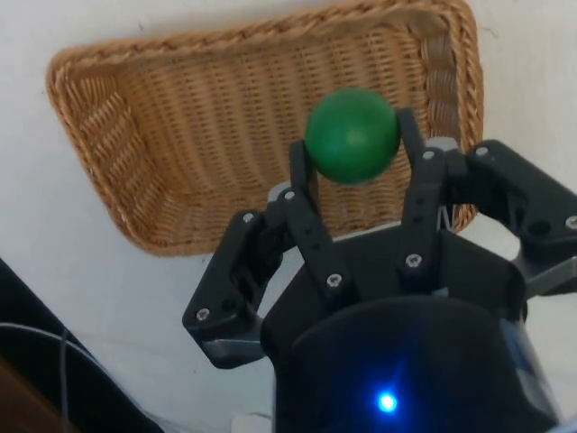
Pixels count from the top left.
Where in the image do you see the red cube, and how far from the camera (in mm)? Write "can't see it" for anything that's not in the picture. can't see it
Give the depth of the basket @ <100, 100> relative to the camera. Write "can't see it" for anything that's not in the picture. 430 millimetres
